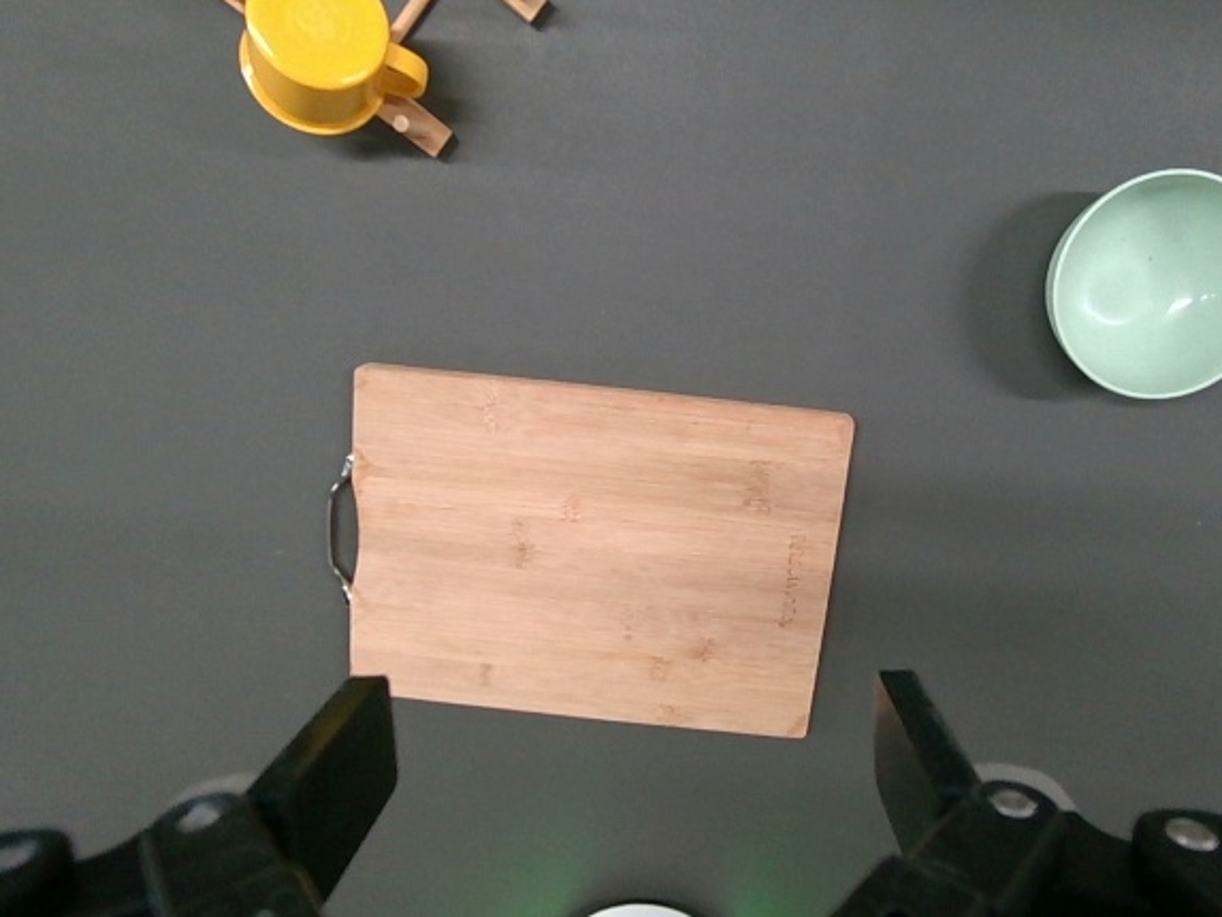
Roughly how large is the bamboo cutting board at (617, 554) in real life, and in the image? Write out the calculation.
Physical span ≈ 32.4 cm
Edges: (358, 527), (829, 577)
Span in the image = √((829 - 358)² + (577 - 527)²) = 474 px
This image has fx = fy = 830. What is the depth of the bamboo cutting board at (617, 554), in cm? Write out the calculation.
Distance = focal length × physical span / span in the image = 830 × 32.4 / 474 = 56.7 cm
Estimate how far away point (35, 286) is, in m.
0.54
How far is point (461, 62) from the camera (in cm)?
51.2
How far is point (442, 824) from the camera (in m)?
0.62
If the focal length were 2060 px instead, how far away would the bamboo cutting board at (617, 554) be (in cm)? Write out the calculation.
Distance = focal length × physical span / span in the image = 2060 × 32.4 / 474 = 140.8 cm
